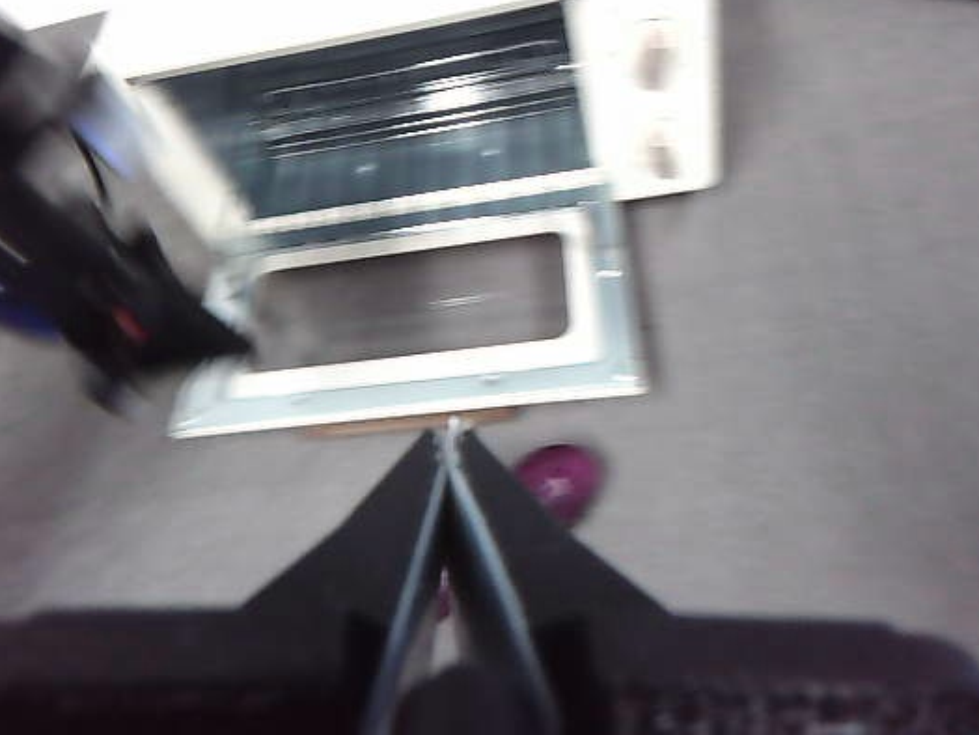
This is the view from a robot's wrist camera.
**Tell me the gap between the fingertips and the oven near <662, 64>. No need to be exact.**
39 cm

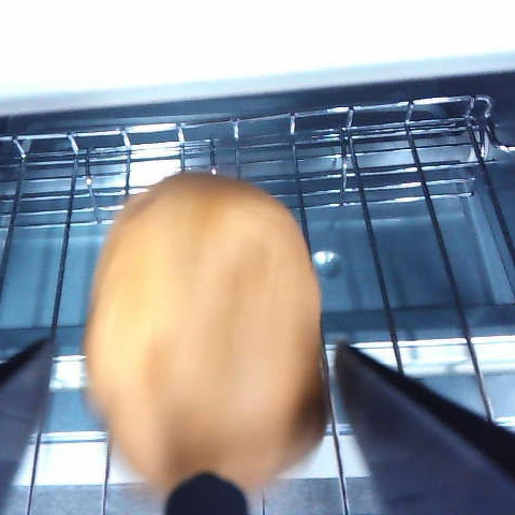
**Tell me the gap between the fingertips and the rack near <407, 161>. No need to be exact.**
18 cm

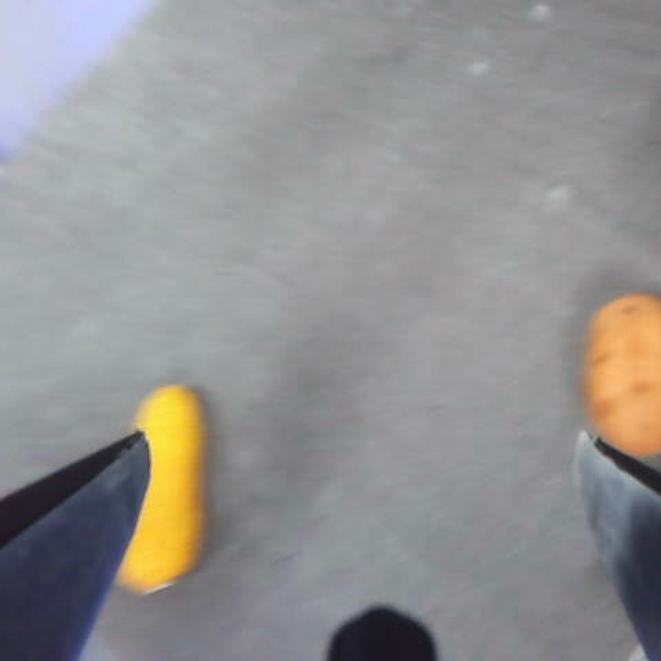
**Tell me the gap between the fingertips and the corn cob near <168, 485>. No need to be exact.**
32 cm

